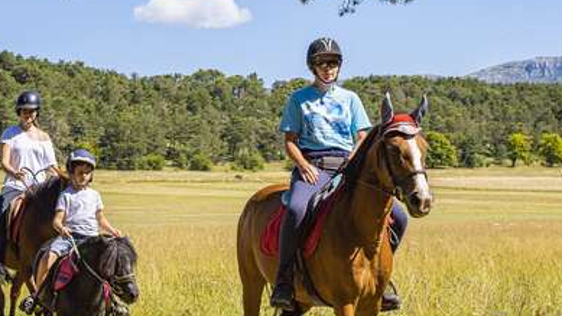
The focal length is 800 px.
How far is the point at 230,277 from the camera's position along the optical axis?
10.7 meters

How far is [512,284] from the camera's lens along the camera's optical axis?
940 centimetres

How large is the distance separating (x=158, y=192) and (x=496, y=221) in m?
36.6

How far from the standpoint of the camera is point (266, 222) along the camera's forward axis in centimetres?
635

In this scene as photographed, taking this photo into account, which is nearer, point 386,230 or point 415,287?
point 386,230

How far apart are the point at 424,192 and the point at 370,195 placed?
0.67 meters

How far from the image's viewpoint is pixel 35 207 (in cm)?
800

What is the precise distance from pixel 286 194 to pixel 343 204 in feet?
1.94

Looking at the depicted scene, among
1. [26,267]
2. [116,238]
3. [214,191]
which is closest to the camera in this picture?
[116,238]

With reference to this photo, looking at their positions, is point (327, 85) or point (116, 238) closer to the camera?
point (327, 85)

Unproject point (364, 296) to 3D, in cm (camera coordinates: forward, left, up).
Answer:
(545, -56, -93)

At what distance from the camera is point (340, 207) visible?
215 inches

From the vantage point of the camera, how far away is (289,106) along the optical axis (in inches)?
234

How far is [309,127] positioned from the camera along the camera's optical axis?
19.4 ft

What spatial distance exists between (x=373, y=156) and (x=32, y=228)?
14.2 feet

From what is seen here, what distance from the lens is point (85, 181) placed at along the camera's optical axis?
7.37 meters

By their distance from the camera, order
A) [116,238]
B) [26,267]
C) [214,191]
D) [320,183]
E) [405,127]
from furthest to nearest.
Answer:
[214,191]
[26,267]
[116,238]
[320,183]
[405,127]

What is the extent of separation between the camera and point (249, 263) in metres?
6.69

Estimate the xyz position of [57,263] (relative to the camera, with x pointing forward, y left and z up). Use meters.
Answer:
(7.18, 2.03, -0.96)

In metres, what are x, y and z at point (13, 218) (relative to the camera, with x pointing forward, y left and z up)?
(8.50, 2.87, -0.65)

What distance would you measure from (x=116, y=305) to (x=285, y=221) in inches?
82.1

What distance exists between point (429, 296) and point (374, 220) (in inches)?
157
